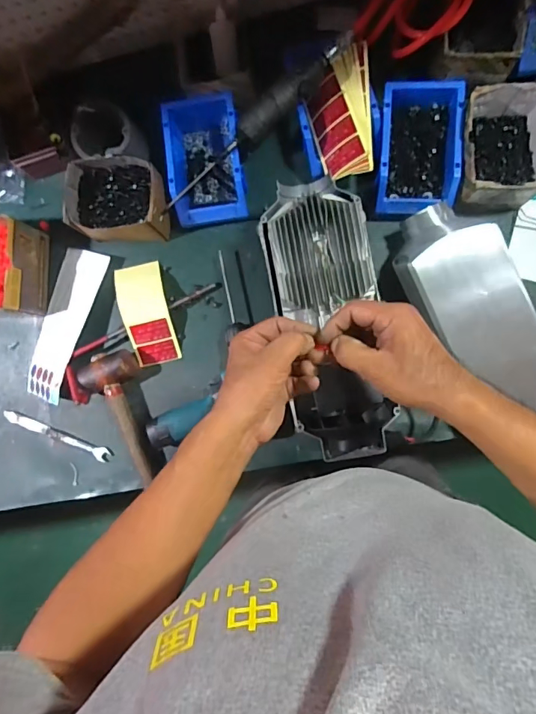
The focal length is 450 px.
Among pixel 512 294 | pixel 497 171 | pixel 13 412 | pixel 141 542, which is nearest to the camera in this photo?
pixel 141 542

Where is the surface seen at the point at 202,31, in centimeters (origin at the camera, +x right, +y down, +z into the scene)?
(-11.0, -54.7, 74.9)

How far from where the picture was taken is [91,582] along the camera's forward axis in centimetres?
34.1

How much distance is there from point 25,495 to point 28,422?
0.421 feet

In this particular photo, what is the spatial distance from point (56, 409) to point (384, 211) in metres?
0.64

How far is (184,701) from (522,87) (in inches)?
30.94

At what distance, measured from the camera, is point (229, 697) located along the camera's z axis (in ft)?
0.60

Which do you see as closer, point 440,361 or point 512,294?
point 440,361

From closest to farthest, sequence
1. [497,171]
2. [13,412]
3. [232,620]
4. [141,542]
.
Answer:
[232,620] → [141,542] → [497,171] → [13,412]

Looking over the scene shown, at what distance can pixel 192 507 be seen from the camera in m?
0.38

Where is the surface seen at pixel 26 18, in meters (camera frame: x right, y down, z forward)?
(-0.372, -0.522, 0.686)

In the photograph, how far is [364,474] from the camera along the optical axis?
0.41m

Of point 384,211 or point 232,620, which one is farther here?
point 384,211

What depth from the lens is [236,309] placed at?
756mm

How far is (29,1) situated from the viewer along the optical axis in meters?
0.66

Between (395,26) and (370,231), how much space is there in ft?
0.99

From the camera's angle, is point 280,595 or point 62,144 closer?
point 280,595

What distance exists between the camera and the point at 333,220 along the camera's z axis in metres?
0.56

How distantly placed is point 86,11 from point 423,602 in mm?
845

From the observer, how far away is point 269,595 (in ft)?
0.79

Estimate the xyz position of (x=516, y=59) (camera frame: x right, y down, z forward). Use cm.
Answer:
(36.1, -43.2, 64.7)

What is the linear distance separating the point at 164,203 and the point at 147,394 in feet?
1.03

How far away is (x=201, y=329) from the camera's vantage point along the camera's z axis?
75.4cm
